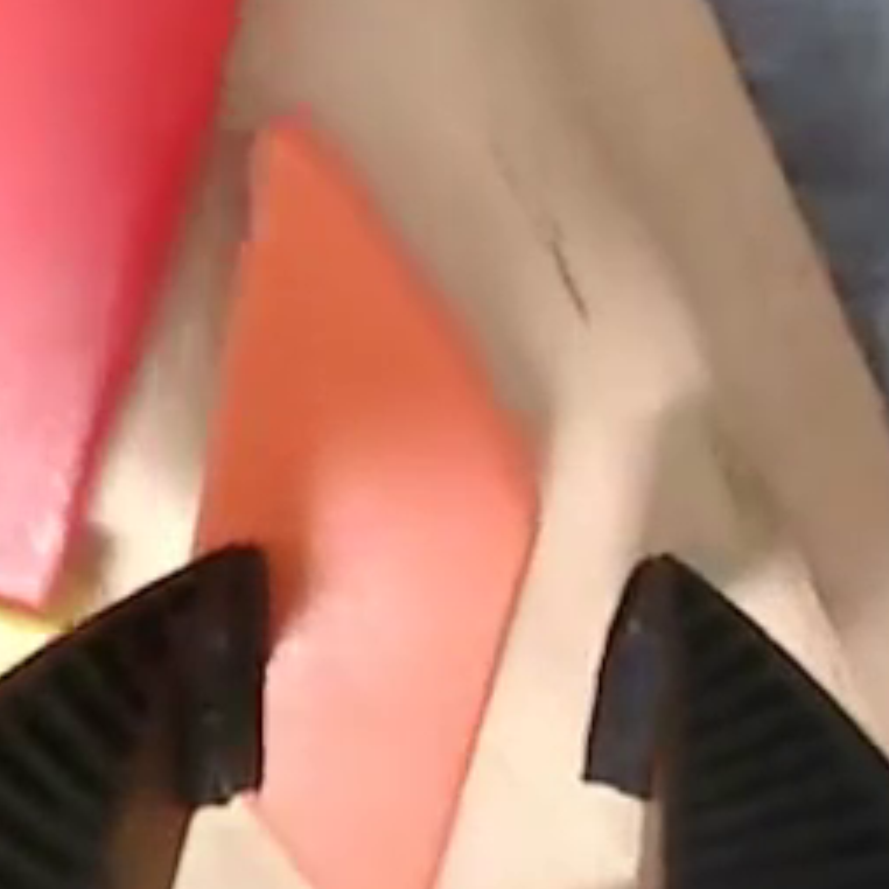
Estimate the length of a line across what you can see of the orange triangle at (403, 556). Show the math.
Actual size ≈ 2.7 cm
Edge pixels: (202, 523), (523, 576)
Size in the image = √((523 − 202)² + (576 − 523)²) = 325 px
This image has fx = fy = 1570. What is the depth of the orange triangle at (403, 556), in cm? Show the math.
Depth = focal length × actual size / size in the image = 1570 × 2.7 / 325 = 13.0 cm
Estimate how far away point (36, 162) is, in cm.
11.7
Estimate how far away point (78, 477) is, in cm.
12.7
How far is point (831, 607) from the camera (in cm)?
12.4
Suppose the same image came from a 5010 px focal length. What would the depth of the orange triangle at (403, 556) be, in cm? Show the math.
Depth = focal length × actual size / size in the image = 5010 × 2.7 / 325 = 41.6 cm
